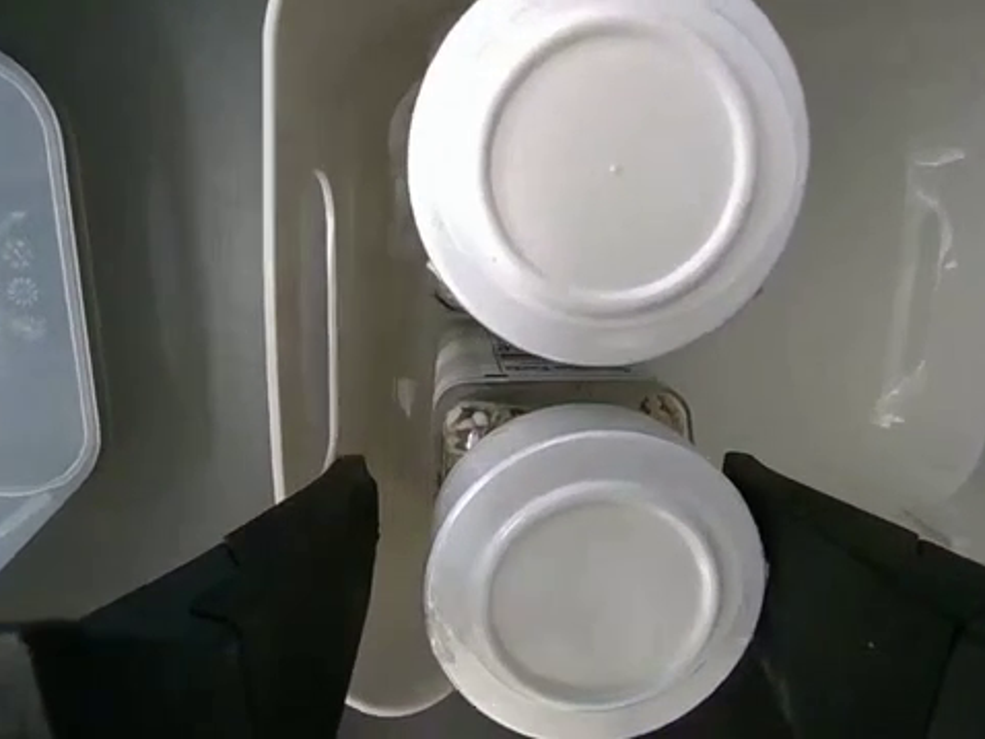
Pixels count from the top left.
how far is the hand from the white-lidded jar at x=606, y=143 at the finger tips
59 millimetres
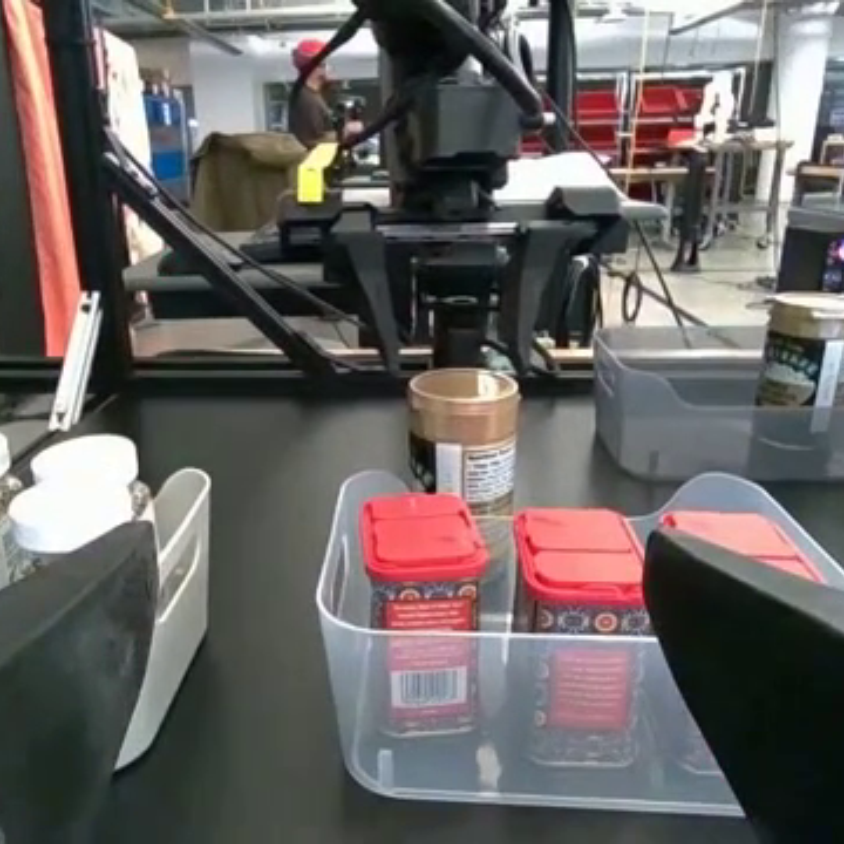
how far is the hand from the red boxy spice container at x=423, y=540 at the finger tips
187 millimetres
